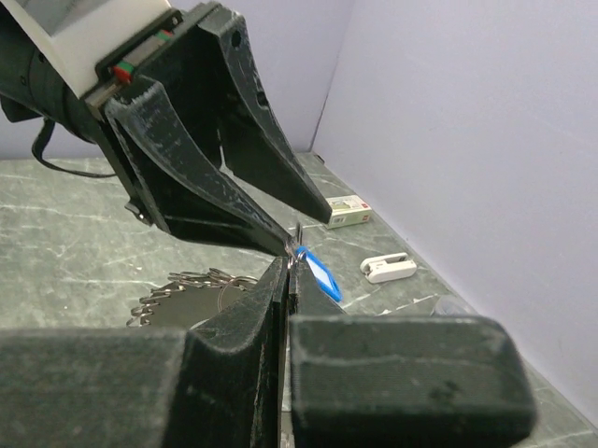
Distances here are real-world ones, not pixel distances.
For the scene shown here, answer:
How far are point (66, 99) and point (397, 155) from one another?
680mm

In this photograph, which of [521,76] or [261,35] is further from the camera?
[261,35]

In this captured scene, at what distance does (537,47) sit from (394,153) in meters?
0.312

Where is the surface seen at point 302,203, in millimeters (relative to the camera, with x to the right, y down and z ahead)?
(-2, -11, 230)

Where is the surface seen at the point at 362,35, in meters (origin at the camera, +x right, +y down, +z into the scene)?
(0.124, -0.412, 0.807)

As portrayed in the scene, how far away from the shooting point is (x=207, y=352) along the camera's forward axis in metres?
0.039

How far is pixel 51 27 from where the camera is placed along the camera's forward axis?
0.132 meters

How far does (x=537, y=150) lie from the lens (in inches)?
21.80

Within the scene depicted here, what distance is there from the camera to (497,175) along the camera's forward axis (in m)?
0.610

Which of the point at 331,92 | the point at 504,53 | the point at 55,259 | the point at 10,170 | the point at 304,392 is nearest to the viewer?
the point at 304,392

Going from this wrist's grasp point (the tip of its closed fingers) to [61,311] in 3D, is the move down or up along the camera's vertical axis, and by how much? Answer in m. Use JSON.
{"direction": "down", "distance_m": 0.091}

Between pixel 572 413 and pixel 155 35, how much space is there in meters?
0.683

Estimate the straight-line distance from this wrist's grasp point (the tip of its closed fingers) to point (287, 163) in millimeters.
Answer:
76

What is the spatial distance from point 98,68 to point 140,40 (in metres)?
0.022

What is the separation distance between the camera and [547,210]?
554mm

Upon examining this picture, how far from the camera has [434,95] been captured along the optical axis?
684 mm

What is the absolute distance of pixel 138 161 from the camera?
159 mm

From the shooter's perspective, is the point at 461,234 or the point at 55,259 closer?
the point at 55,259

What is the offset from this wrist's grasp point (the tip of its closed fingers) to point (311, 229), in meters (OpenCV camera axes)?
(0.014, -0.002, 0.562)

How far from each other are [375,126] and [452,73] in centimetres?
20.7

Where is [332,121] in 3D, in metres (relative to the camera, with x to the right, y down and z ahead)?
(0.066, -0.253, 0.934)

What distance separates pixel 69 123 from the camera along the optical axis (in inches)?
7.44

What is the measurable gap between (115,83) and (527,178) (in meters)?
0.599

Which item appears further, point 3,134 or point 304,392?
point 3,134

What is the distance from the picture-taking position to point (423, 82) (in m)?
0.699

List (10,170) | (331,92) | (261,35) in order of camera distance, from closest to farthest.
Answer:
(10,170) → (261,35) → (331,92)

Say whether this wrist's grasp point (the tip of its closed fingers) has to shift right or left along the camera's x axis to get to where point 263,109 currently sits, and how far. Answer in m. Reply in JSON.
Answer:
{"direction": "left", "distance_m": 0.019}
